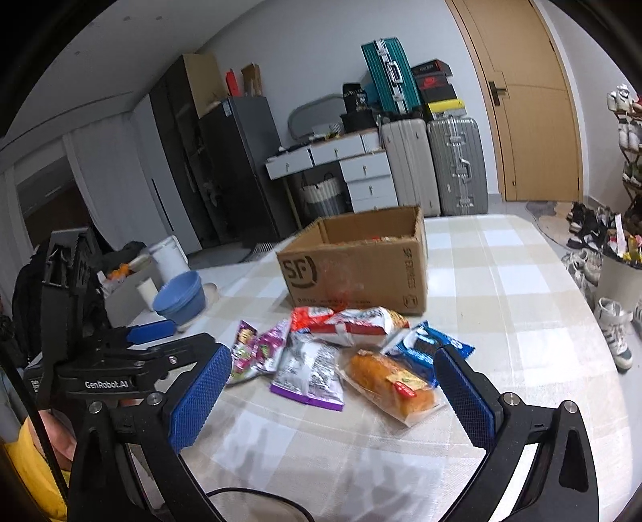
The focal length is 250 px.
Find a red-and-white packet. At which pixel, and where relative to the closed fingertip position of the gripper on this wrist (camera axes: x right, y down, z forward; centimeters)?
(357, 325), offset (2.4, 1.1, 10.9)

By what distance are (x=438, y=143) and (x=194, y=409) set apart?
5.621 ft

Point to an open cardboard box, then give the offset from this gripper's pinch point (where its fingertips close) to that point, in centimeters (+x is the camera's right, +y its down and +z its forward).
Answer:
(357,273), offset (3.0, -4.2, 17.4)

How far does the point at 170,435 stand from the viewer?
0.161ft

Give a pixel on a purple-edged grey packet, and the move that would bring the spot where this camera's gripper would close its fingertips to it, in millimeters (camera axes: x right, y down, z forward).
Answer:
[309,372], offset (-25, 60, 111)

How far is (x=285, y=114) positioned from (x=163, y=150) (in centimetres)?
164.7

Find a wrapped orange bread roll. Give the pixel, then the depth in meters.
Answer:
(391, 380), 0.194 meters

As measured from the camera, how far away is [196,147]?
2041mm

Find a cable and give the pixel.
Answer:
[260, 492]

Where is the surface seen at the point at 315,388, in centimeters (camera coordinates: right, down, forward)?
(-1.7, 11.4, 23.5)

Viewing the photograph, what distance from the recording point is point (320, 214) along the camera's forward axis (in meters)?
1.961

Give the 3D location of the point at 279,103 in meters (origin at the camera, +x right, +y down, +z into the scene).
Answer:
(-0.525, -1.720, 1.947)

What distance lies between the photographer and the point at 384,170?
5.156 ft

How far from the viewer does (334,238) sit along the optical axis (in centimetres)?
47.5

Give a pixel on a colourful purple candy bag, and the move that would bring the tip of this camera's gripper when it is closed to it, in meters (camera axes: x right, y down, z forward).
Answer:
[257,349], offset (-0.092, 0.050, 0.150)

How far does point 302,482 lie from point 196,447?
5.52 inches

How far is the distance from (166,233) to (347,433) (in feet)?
12.306

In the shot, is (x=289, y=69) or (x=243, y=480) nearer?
(x=243, y=480)

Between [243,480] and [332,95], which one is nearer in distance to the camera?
[243,480]

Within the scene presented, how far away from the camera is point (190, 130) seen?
1.940m

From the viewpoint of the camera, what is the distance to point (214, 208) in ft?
7.965

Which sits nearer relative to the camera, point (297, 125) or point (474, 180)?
point (474, 180)

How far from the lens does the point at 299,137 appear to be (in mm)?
2013
